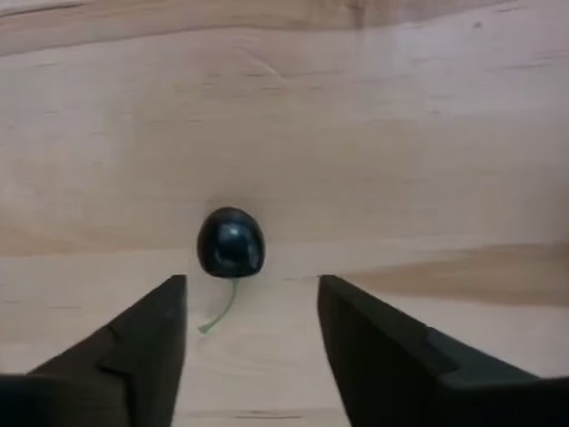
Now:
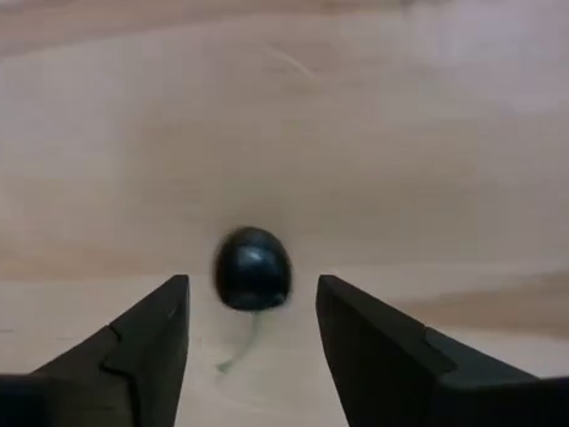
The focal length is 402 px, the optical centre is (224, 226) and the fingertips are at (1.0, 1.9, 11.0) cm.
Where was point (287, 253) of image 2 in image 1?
[261, 230]
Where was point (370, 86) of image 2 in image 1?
[331, 91]
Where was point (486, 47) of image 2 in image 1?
[424, 64]
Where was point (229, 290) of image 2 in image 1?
[212, 261]
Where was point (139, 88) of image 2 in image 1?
[130, 86]
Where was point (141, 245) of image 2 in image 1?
[134, 224]
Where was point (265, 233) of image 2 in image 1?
[242, 212]
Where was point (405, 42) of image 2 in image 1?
[359, 57]
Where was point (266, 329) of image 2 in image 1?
[244, 293]
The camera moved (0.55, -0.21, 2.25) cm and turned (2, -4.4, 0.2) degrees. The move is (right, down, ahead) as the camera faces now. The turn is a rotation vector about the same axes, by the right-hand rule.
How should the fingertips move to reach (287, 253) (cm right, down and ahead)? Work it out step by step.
In image 1: (261, 230)
Lens distortion: small
Corrected for the turn = (261, 230) rotated by (-2, 4.4, -0.2) degrees = (293, 244)
Parallax in y = 244 - 253 = -9 px, too small to triangulate
Estimated depth ≈ 13.6 cm
Right of the camera = (x - centre x) * depth / focal length = (287 - 224) * 13.6 / 402 = 2.1 cm
Down from the camera = (y - centre y) * depth / focal length = (253 - 226) * 13.6 / 402 = 0.9 cm
Offset = (right, down, depth) - fingertips = (2.1, 0.9, 13.6) - (1.0, 1.9, 11.0) = (1.1, -1.0, 2.6) cm
Would the fingertips close on that exact spot? no
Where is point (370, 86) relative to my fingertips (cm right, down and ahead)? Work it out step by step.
In image 1: (331, 91)
Lens distortion: small
Corrected for the turn = (331, 91) rotated by (-2, 4.4, -0.2) degrees = (363, 103)
Parallax in y = 103 - 86 = 17 px
Pixels from centre = 103 - 226 = -123 px
Depth = (focal length * move down - pixels from centre * move ahead) / parallax = (402 * (-0.21) - (-123) * 2.25) / 17 = (-84.42 - (-276.75)) / 17 = 192.33 / 17 = 11.3 cm
Right of the camera = (x - centre x) * depth / focal length = (370 - 224) * 11.3 / 402 = 4.1 cm
Down from the camera = (y - centre y) * depth / focal length = (86 - 226) * 11.3 / 402 = -3.9 cm
Offset = (right, down, depth) - fingertips = (4.1, -3.9, 11.3) - (1.0, 1.9, 11.0) = (3.1, -5.8, 0.3) cm
Would the fingertips close on that exact spot? no
